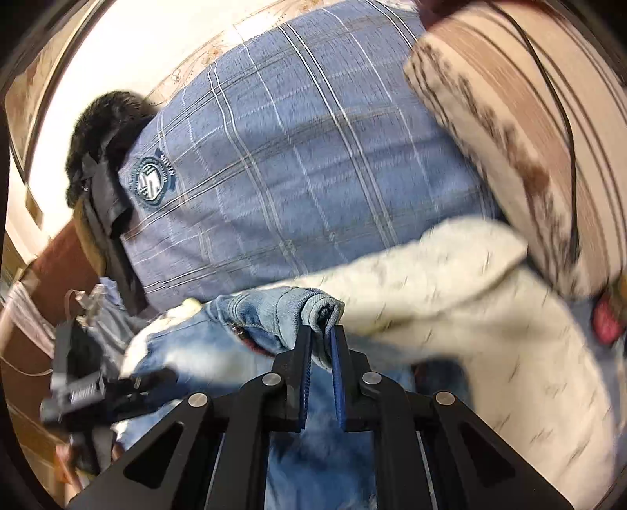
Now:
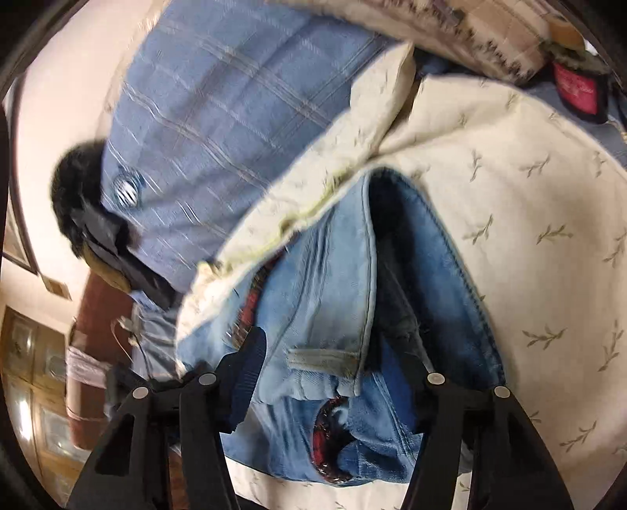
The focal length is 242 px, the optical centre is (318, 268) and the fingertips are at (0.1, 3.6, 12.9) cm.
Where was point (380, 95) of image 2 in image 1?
[477, 277]
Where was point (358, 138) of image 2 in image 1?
[431, 296]
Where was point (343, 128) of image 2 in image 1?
[417, 276]
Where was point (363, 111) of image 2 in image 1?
[452, 277]
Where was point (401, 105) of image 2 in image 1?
[486, 293]
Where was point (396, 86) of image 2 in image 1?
[494, 277]
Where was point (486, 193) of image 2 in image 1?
[512, 396]
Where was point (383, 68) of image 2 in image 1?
[487, 246]
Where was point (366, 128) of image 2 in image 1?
[445, 293]
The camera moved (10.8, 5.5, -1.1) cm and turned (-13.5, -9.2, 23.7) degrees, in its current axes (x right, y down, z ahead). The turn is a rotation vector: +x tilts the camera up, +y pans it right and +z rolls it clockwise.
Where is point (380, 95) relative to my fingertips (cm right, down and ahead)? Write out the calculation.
Match in image 1: (477, 277)
Lens distortion: too large to triangulate
Depth by eye ~ 17.8 cm
Right of the camera ~ 5.9 cm
Down from the camera ~ -16.2 cm
From the fingertips = (right, down, depth) - fingertips = (5.9, -16.2, 17.8) - (0.1, 3.6, 12.9) = (5.8, -19.8, 4.9) cm
Between the fingers? no
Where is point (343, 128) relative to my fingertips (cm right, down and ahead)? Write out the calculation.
Match in image 1: (417, 276)
Lens distortion: large, but it mostly cancels out here
Without the rotation = (417, 276) rotated by (13.5, 9.2, -23.7) degrees = (452, 163)
Parallax in x = 452 - 343 = 109 px
Pixels from centre = 452 - 318 = 134 px
Depth = (focal length * move right - pixels from centre * move ahead) / parallax = (242 * 10.8 - 134 * (-1.1)) / 109 = (2613.6 - (-147.4)) / 109 = 2761 / 109 = 25.3 cm
Right of the camera ~ 3.1 cm
Down from the camera ~ -16.7 cm
From the fingertips = (right, down, depth) - fingertips = (3.1, -16.7, 25.3) - (0.1, 3.6, 12.9) = (3.0, -20.3, 12.4) cm
Between the fingers? no
